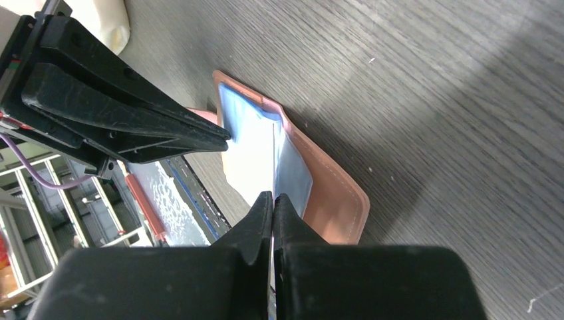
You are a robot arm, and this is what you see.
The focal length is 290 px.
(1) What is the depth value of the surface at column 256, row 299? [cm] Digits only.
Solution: 5.6
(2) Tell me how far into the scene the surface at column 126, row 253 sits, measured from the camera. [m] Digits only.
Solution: 0.034
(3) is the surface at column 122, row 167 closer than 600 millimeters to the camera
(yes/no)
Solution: No.
